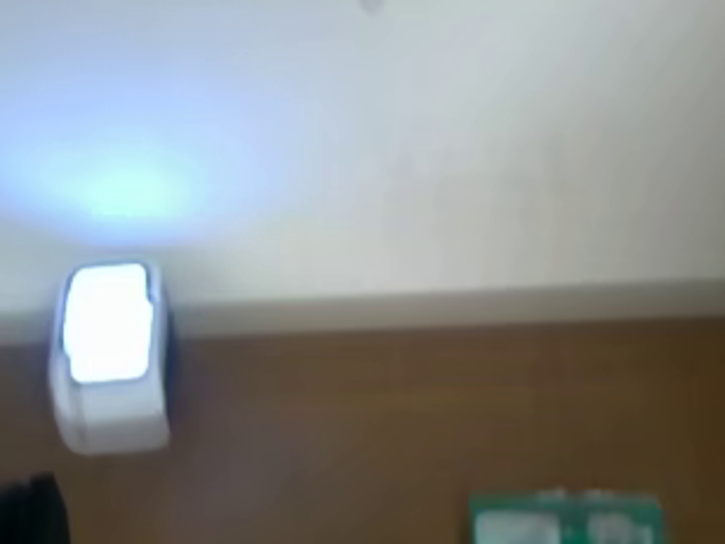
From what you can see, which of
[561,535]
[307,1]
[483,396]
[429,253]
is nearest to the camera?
[561,535]

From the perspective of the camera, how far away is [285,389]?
0.701 m

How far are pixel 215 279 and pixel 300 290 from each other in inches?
3.28

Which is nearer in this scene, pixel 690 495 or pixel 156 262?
pixel 690 495

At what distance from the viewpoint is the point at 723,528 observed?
0.567 metres

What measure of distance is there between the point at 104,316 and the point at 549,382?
1.302ft

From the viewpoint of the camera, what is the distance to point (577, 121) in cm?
64.6

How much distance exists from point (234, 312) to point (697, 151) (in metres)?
0.469

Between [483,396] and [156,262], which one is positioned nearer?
[483,396]

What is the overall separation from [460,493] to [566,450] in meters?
0.098

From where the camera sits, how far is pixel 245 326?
76.4 centimetres

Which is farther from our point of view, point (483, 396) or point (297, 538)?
point (483, 396)

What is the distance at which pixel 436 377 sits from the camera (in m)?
0.696

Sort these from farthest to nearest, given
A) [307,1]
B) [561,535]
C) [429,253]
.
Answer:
1. [429,253]
2. [307,1]
3. [561,535]

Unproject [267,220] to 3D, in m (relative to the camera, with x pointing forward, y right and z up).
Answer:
(0.717, -0.086, 0.048)

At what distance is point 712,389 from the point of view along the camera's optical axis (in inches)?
26.06

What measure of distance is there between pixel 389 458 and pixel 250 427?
125 mm

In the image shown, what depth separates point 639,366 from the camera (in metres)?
0.689

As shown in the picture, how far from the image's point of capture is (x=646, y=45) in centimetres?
59.9

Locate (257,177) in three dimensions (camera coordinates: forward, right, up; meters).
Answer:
(0.687, -0.091, 0.084)

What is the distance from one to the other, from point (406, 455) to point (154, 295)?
26.3 centimetres

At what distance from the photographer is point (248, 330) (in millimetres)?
758

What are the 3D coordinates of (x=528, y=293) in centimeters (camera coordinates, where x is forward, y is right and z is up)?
(76.9, 17.0, -2.1)
